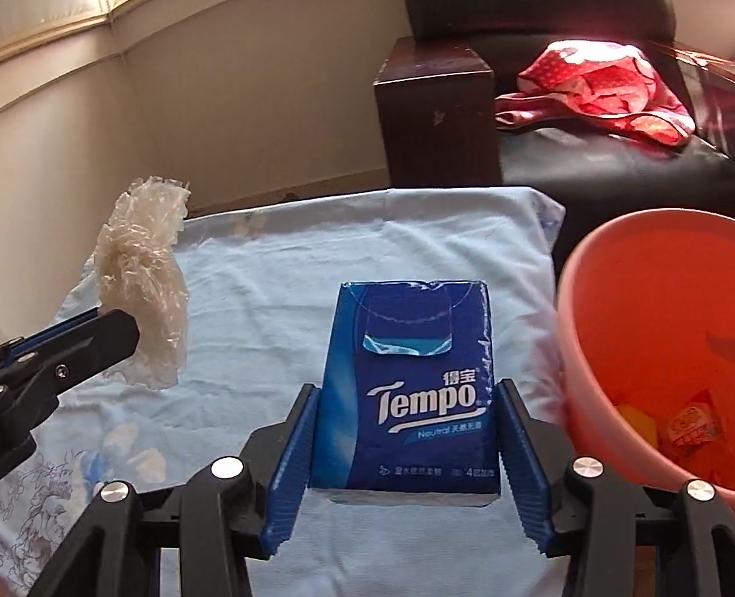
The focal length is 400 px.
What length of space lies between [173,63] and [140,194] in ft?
4.375

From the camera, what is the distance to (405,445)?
0.336 feet

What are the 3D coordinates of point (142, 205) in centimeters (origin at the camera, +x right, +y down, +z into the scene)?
(-10.7, -4.2, 16.5)

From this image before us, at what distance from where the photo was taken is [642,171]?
0.572 metres

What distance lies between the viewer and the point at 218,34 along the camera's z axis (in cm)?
104.1

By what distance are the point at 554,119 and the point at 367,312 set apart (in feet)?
2.705

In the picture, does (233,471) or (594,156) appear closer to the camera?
(233,471)

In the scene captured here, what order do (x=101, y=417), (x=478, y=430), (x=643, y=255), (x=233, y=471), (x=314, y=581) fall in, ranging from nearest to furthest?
(x=233, y=471) < (x=478, y=430) < (x=314, y=581) < (x=643, y=255) < (x=101, y=417)

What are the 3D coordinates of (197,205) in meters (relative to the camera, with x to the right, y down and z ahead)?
(-0.709, -0.377, 1.528)

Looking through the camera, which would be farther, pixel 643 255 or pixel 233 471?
pixel 643 255

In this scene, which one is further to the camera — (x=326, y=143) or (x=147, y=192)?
(x=326, y=143)

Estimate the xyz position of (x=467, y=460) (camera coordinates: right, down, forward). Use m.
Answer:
(0.026, 0.043, 0.099)

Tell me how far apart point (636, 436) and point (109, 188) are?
4.719 ft

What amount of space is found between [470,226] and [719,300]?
0.226m

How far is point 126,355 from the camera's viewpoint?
13.5 centimetres

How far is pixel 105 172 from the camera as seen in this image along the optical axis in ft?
3.545

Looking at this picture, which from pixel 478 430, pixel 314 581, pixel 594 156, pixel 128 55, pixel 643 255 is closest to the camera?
pixel 478 430

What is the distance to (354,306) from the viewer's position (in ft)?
0.440

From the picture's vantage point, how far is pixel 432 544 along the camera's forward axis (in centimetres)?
15.7

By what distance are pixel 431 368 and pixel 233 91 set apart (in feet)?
4.529

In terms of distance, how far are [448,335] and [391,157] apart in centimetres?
54.6

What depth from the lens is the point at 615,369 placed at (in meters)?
0.279

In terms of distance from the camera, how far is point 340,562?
16.0 cm
